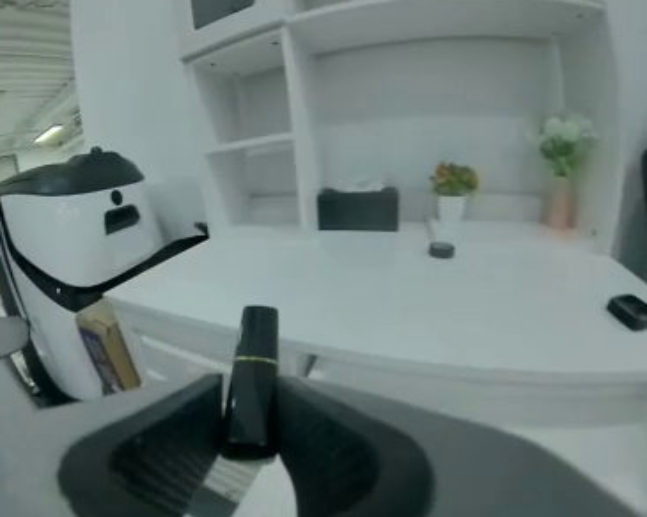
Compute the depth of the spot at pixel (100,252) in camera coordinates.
633 millimeters
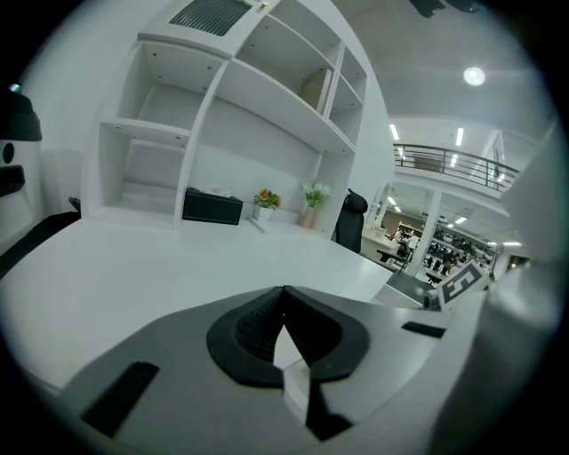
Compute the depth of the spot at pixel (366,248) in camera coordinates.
1496 millimeters
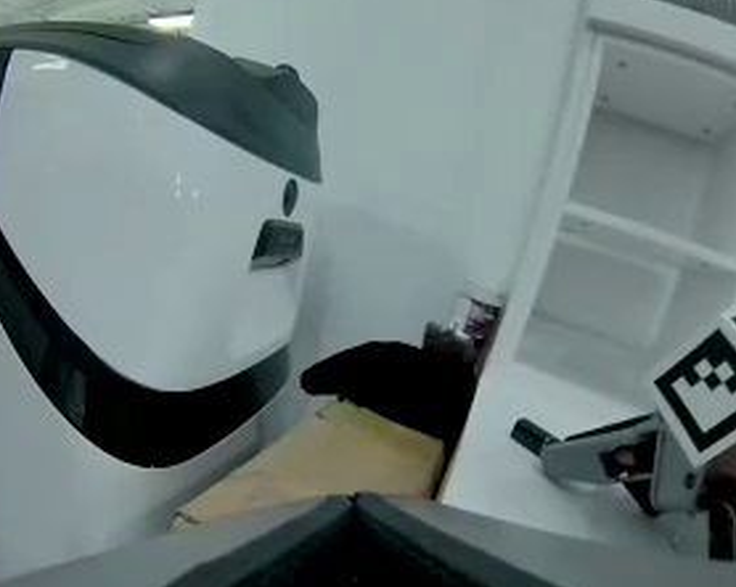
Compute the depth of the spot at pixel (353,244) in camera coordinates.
864 millimeters
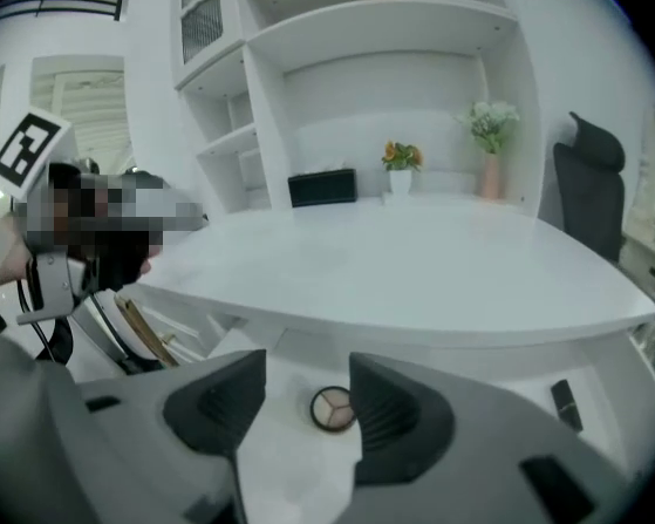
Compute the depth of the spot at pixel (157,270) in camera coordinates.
238 millimeters
